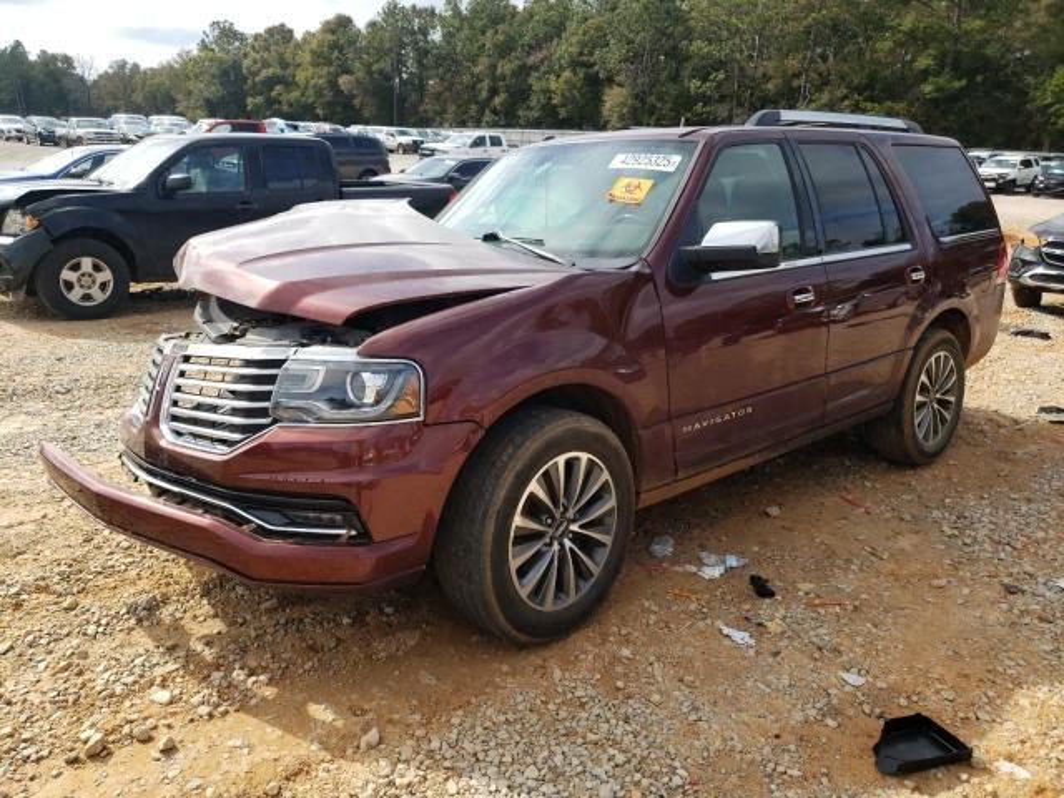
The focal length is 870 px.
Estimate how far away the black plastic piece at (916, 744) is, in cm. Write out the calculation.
Edge pixels: (876, 768), (972, 749)
Physical size ≈ 31.1 cm
Size in the image = √((972 − 876)² + (768 − 749)²) = 98 px
Depth = focal length × physical size ÷ size in the image = 870 × 31.1 ÷ 98 = 276.1 cm
